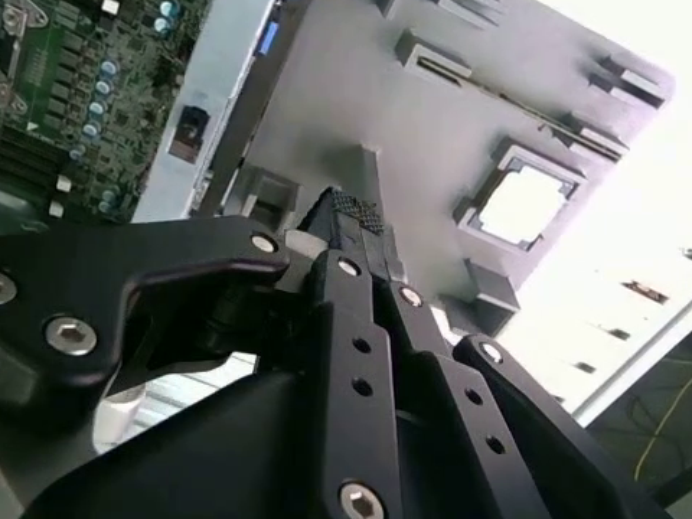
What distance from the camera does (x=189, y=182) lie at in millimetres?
198

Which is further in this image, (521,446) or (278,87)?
(278,87)

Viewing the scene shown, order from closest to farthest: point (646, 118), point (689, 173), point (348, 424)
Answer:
point (348, 424) < point (646, 118) < point (689, 173)

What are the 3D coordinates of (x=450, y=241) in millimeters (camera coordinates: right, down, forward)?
(72, -13, 403)

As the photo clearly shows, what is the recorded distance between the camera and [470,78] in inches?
13.47

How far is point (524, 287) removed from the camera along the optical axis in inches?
17.09

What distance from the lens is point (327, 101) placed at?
34.8 centimetres

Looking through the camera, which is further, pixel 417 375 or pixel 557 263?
pixel 557 263

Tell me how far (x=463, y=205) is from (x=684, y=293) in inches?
7.50

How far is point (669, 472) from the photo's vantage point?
5.903 ft

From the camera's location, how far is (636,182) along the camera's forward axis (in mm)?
389

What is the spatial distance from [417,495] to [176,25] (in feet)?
0.98

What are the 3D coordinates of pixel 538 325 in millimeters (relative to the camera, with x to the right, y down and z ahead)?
(148, 51, 453)

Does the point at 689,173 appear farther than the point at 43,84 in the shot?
Yes

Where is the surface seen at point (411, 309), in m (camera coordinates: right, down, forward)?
(0.014, 0.011, 0.126)

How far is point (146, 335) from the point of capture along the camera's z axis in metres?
0.10

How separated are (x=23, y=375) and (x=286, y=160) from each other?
0.31m

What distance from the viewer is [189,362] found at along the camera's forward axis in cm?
10.9

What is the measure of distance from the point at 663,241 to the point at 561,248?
0.233 ft

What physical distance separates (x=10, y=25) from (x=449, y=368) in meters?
0.32

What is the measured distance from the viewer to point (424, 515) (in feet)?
0.26

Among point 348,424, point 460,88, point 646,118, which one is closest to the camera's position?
point 348,424

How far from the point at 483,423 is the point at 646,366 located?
447mm
